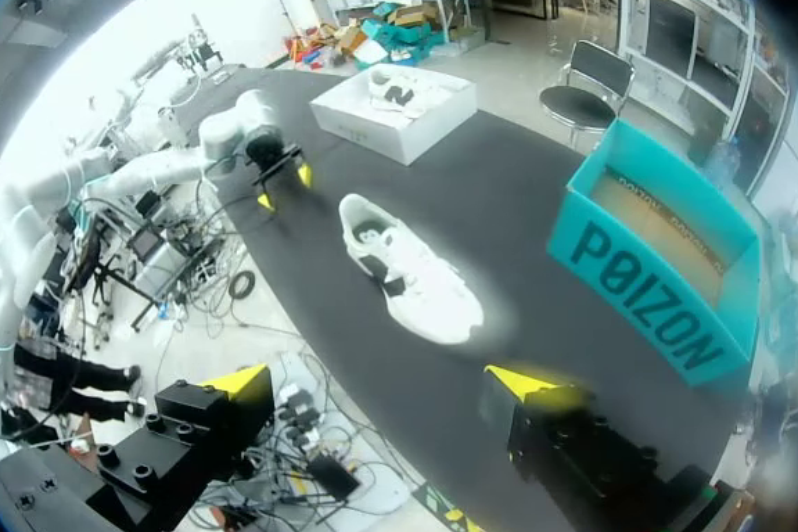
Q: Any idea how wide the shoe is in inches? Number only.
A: 3.9
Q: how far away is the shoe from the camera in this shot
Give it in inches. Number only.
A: 16.0
